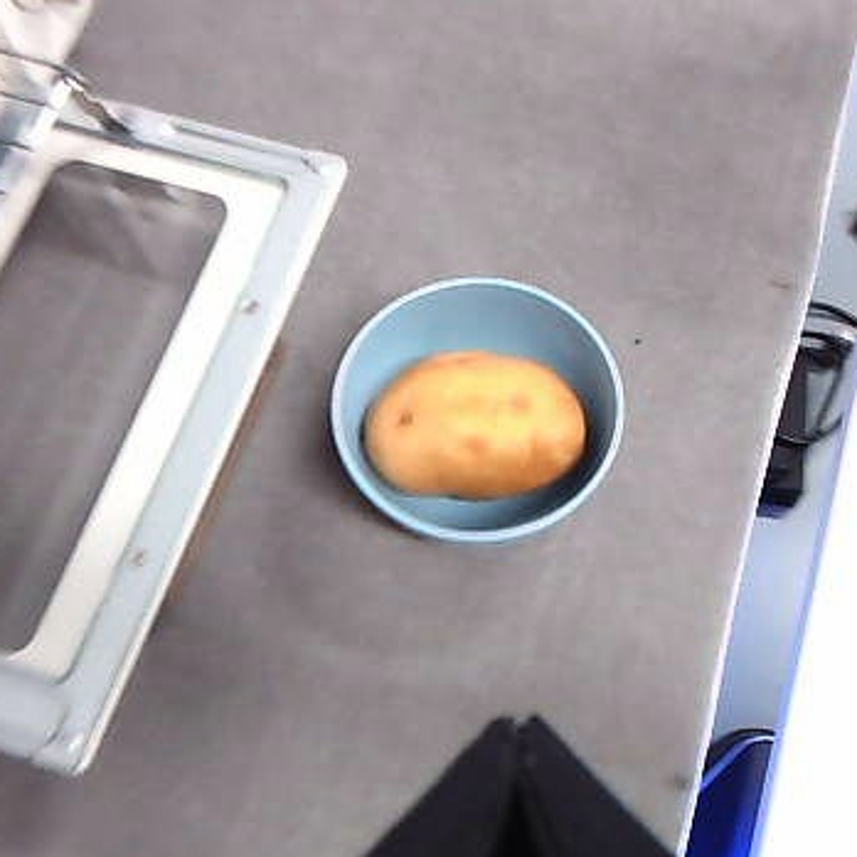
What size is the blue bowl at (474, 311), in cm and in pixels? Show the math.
Physical size ≈ 11.9 cm
Edge pixels: (331, 410), (621, 410)
Size in the image = 621 - 331 = 290 px
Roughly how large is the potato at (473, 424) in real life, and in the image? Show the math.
Physical size ≈ 9.0 cm
Edge pixels: (368, 424), (584, 424)
Size in the image = 584 - 368 = 216 px
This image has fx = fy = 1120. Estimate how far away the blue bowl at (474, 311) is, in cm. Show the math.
Distance from the camera = focal length * physical size / size in the image = 1120 * 11.9 / 290 = 46.0 cm
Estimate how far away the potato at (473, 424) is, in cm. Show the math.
Distance from the camera = focal length * physical size / size in the image = 1120 * 9.0 / 216 = 46.7 cm
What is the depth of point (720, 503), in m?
0.504
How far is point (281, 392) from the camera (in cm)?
51.7
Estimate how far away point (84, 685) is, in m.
0.423
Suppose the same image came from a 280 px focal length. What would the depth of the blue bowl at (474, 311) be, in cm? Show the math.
Distance from the camera = focal length * physical size / size in the image = 280 * 11.9 / 290 = 11.5 cm
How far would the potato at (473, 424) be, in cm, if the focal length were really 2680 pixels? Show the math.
Distance from the camera = focal length * physical size / size in the image = 2680 * 9.0 / 216 = 111.7 cm
